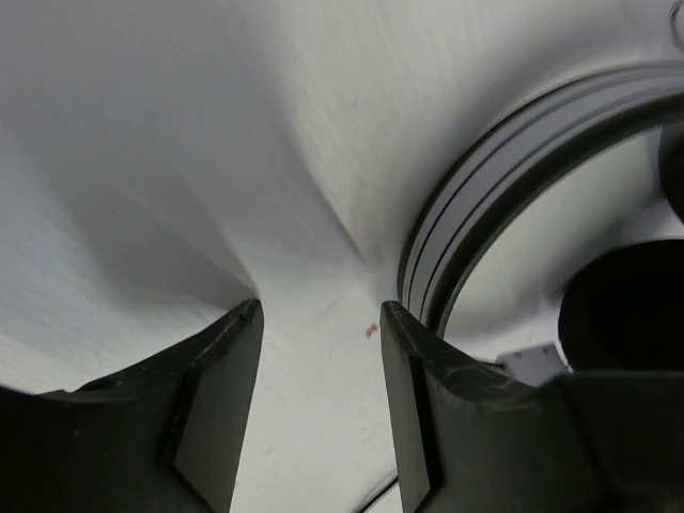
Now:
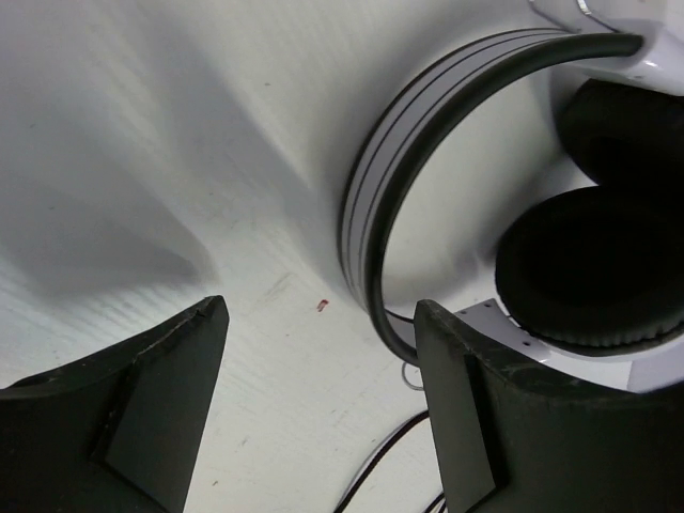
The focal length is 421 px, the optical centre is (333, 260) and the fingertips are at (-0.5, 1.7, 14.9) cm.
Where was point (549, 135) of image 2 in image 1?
[649, 172]
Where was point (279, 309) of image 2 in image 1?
[326, 331]
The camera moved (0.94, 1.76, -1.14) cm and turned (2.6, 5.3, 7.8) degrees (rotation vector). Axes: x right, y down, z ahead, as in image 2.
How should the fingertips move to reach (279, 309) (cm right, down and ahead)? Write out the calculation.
Same point in image 1: (326, 331)
Lens distortion: small
Without the rotation = (326, 331) rotated by (-2.6, -5.3, -7.8) degrees = (298, 354)
Shift in y = 354 - 309 = 45 px
Pixels from centre = 354 - 260 = 94 px
Depth = (focal length × move down - pixels from centre × move ahead) / shift = (421 × 1.76 - 94 × (-1.14)) / 45 = (740.96 - (-107.16)) / 45 = 848.12 / 45 = 18.8 cm
Right of the camera = (x - centre x) × depth / focal length = (279 - 333) × 18.8 / 421 = -2.4 cm
Down from the camera = (y - centre y) × depth / focal length = (309 - 260) × 18.8 / 421 = 2.2 cm
From the fingertips = (right, down, depth) - fingertips = (-2.4, 2.2, 18.8) - (-0.5, 1.7, 14.9) = (-1.9, 0.5, 3.9) cm
Is that point where the fingertips would close? no
